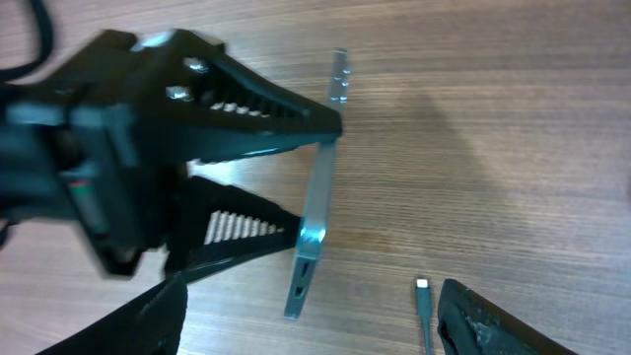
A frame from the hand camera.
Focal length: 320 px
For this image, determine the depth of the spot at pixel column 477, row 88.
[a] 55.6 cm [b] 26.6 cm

b

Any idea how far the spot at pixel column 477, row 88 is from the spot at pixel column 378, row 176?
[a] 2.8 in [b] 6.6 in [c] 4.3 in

c

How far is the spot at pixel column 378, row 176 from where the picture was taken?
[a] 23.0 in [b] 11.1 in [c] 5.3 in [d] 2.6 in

b

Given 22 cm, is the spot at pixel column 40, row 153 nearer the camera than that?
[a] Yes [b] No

a

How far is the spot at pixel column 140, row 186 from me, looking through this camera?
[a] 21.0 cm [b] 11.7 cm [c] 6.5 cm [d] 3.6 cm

b

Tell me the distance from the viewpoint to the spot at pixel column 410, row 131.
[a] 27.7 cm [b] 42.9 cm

a

